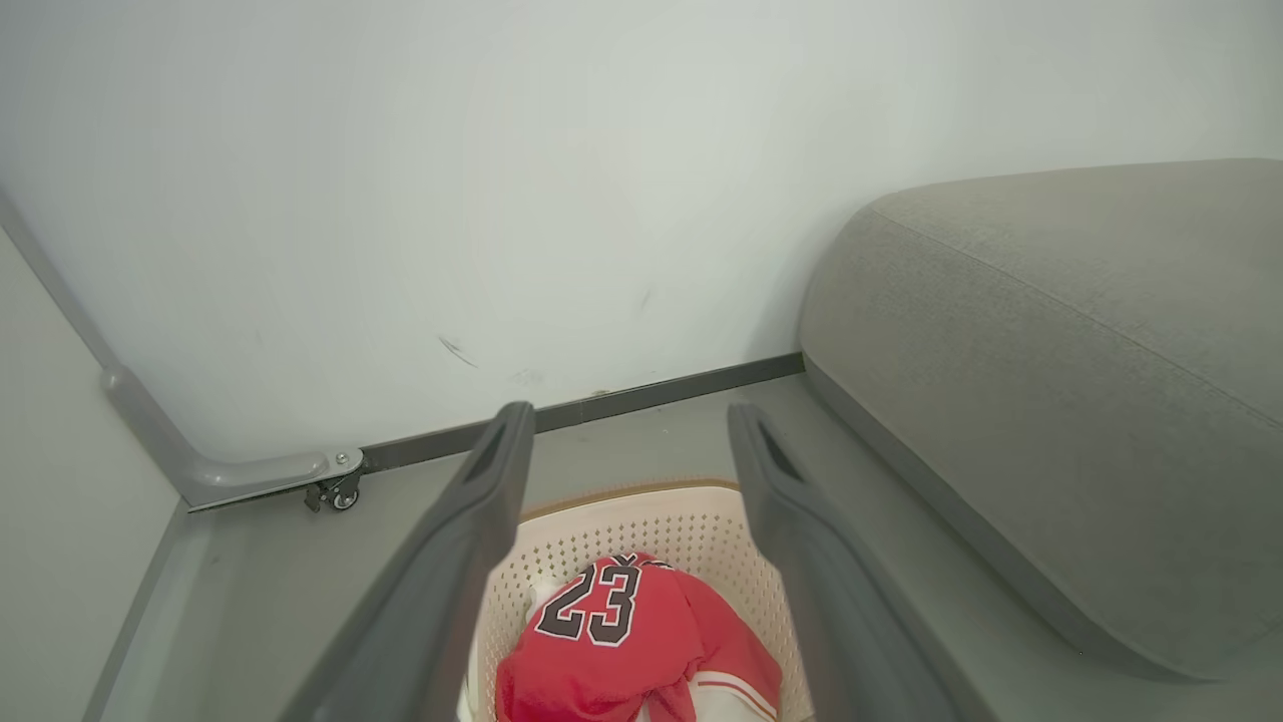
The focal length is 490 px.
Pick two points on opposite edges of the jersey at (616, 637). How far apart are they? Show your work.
Physical size ~ 21.5 cm
Endpoints: (520, 637), (756, 637)
Apparent size = 756 - 520 = 236 px
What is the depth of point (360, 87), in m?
0.441
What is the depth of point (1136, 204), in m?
0.506
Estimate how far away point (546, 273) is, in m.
0.608
